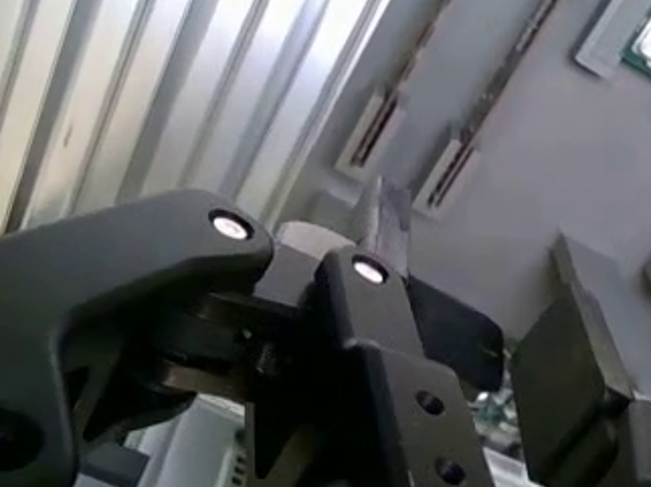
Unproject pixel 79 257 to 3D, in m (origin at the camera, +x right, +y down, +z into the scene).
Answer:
(-0.026, 0.002, 0.090)

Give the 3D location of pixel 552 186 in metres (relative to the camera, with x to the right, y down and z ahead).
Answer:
(0.101, -0.025, 0.349)

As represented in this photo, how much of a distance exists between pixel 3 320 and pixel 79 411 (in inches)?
0.71

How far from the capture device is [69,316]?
0.081m

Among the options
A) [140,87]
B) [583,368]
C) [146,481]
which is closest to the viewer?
[583,368]

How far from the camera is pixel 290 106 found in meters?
0.354

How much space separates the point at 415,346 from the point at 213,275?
26 millimetres

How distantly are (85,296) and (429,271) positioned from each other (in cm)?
29.9

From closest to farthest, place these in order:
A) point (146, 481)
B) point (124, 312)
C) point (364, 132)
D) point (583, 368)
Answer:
1. point (124, 312)
2. point (583, 368)
3. point (146, 481)
4. point (364, 132)

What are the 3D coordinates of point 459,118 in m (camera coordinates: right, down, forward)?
(0.058, -0.053, 0.340)

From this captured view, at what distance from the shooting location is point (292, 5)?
335mm

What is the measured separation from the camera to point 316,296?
0.109 meters

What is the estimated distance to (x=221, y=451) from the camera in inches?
13.18

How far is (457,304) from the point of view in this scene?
35.1 centimetres

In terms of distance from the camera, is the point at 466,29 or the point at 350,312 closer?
the point at 350,312

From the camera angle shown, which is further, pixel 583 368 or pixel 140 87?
pixel 140 87

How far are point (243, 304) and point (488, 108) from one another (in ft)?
0.811

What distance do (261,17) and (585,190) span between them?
0.514 ft

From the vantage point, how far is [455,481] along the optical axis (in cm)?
7.9

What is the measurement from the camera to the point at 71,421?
0.231 ft

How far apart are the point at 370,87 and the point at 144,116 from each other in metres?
0.099

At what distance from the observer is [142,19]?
0.345 metres

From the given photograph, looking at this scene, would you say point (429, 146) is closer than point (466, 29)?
No
